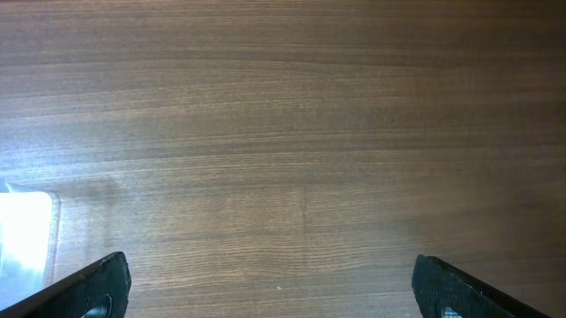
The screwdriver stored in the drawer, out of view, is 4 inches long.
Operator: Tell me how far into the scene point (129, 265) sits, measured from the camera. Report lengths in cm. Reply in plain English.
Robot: From the viewpoint of this photo, point (129, 265) is 33.4cm away.
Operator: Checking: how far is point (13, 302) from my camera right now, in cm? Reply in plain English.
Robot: The estimated depth of point (13, 302) from the camera is 31.7cm.
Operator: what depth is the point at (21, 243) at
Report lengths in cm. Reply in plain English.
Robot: The point at (21, 243) appears at a camera distance of 33.0cm.
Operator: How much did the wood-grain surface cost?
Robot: Can't tell from the photo.
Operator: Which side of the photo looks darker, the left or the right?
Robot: The right side.
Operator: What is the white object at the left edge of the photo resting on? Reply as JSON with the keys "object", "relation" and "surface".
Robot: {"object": "white object", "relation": "on", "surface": "brown wood-grain surface"}
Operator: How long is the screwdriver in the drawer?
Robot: The screwdriver in the drawer is 4 inches long.
